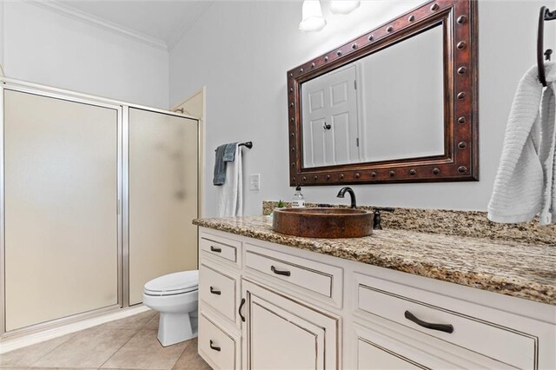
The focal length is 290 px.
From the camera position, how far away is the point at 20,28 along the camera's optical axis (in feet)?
8.08

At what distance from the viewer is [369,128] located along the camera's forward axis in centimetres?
134

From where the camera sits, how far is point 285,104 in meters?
1.81

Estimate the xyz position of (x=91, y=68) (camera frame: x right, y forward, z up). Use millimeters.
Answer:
(-1860, 2852, 1166)

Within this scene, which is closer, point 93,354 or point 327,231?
point 327,231

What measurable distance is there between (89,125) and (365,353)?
2.45 metres

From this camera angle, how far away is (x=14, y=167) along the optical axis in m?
1.95

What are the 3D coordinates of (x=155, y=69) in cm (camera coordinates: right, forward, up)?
(-141, 329, 133)

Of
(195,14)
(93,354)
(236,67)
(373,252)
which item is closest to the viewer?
(373,252)

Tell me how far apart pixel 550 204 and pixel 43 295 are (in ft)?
9.01

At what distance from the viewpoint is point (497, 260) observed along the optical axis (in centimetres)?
68

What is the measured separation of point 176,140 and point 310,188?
162 centimetres

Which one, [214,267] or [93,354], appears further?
[93,354]

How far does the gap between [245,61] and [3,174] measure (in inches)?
71.8

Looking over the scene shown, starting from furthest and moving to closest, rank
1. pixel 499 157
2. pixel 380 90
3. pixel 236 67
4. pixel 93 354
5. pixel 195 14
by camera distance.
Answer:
1. pixel 195 14
2. pixel 236 67
3. pixel 93 354
4. pixel 380 90
5. pixel 499 157

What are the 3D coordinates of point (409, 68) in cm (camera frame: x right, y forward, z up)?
(55, 120, 49)

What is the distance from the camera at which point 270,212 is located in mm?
1899

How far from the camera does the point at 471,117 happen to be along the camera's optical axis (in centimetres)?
102

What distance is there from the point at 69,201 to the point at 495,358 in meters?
2.57

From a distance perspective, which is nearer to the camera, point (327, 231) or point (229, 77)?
point (327, 231)

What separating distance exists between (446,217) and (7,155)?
2617 mm

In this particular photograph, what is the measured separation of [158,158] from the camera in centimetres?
260

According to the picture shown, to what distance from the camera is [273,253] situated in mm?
1075
